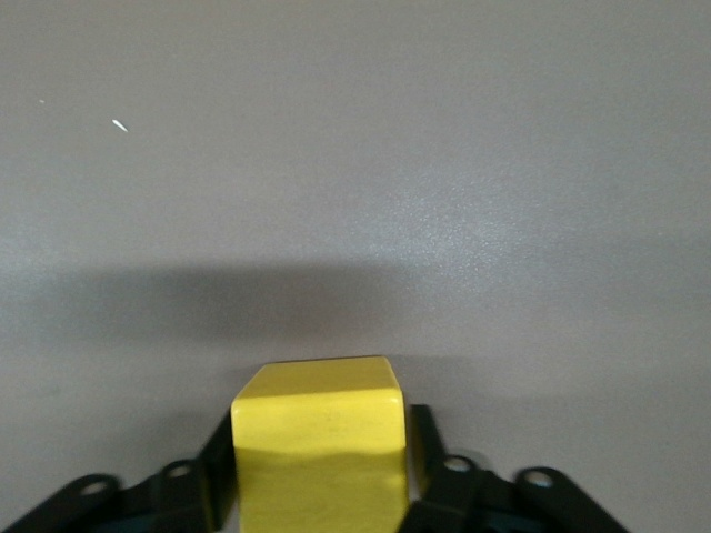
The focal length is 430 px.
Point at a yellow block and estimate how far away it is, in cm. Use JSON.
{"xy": [319, 424], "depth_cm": 12.3}
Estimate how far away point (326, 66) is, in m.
0.170
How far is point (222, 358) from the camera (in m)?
0.170
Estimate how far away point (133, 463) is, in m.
0.169
